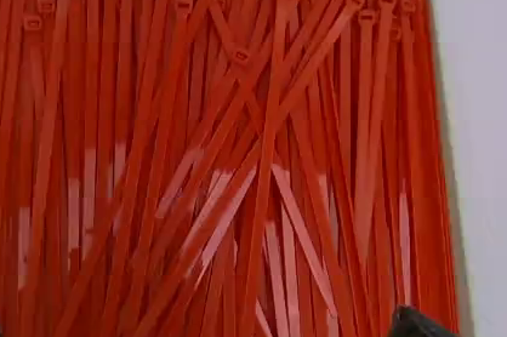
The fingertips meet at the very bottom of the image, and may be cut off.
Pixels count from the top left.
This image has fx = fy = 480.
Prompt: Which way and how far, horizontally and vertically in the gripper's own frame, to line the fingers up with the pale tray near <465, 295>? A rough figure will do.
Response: It's 14 cm to the right and 10 cm down in the gripper's frame.

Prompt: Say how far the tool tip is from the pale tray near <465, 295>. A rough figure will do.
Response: Something like 21 cm.

